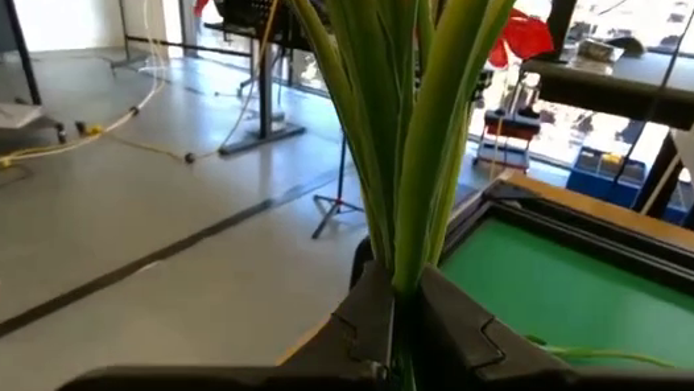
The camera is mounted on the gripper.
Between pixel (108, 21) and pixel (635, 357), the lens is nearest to pixel (635, 357).
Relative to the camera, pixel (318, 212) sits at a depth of 232 centimetres.
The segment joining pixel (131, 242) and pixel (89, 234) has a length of 21 centimetres.
